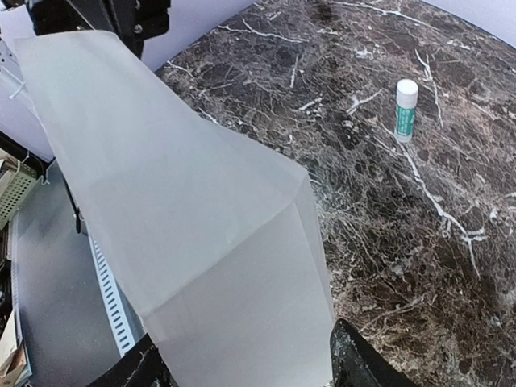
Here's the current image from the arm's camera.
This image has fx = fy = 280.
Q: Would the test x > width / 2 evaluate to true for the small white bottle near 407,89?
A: Yes
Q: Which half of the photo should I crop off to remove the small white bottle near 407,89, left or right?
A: Right
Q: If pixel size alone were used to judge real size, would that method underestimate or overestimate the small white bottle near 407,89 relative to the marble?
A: Overestimate
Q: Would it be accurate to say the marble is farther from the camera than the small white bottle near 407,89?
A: Yes
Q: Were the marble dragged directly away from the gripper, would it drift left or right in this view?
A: Right
